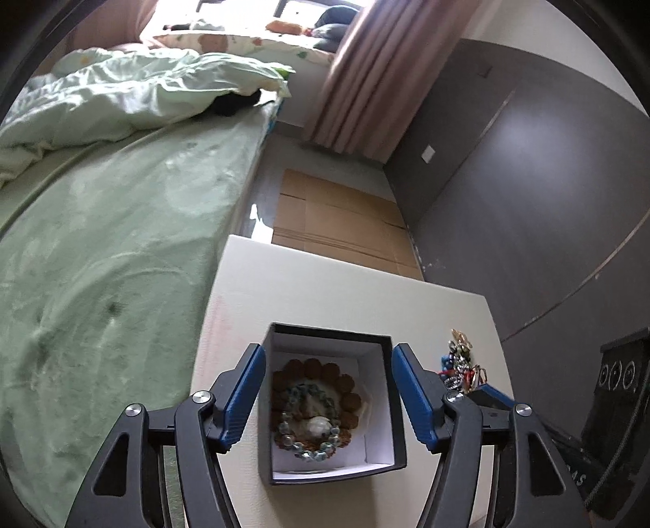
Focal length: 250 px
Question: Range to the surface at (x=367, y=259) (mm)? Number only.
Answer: 1016

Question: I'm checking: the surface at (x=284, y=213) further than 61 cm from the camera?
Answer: yep

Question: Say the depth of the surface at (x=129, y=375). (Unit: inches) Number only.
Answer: 6.0

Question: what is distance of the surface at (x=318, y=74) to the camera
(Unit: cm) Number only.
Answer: 109.3

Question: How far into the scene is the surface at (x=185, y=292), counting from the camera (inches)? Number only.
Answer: 8.8

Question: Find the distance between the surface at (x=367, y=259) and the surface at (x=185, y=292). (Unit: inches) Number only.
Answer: 33.8

